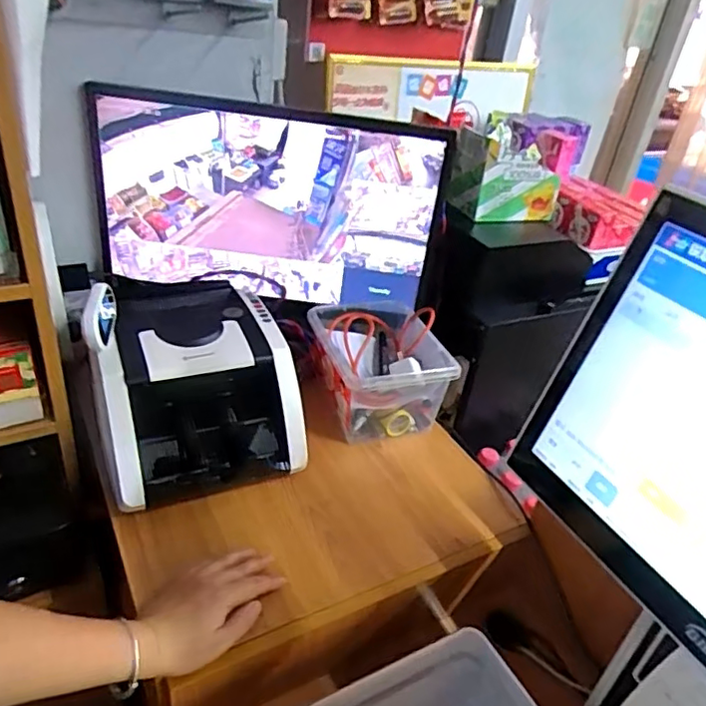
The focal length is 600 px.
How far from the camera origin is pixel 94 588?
27.21 inches

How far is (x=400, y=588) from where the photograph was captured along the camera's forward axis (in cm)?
64.3

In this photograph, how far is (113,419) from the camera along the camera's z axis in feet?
2.163

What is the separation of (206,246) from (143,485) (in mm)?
399

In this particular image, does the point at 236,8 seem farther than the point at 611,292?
Yes

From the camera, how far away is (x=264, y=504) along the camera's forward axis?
28.22 inches

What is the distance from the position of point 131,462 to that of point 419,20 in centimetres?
99.1

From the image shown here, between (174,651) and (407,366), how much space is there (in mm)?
424

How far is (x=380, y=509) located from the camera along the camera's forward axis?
0.727 metres

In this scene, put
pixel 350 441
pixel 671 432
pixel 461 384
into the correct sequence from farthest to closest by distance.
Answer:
pixel 461 384
pixel 350 441
pixel 671 432

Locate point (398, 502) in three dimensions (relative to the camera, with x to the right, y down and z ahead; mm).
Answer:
(56, 184, 739)

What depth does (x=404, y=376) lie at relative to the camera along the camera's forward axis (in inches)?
29.78

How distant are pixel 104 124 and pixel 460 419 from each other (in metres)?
0.735

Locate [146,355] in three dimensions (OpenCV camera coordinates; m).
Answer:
(-0.245, 0.003, 0.709)

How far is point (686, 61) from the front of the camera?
1.654 metres

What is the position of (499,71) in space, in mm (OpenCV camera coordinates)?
(318, -613, 1301)

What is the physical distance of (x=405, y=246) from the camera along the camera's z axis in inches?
35.79

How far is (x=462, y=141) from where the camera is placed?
99.6 cm

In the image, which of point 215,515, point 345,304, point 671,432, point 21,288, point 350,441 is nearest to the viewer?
point 671,432

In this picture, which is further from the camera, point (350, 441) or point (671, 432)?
point (350, 441)

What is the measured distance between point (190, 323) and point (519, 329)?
0.522 meters

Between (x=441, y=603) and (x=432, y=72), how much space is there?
3.337ft

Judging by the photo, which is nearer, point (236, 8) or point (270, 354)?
point (270, 354)
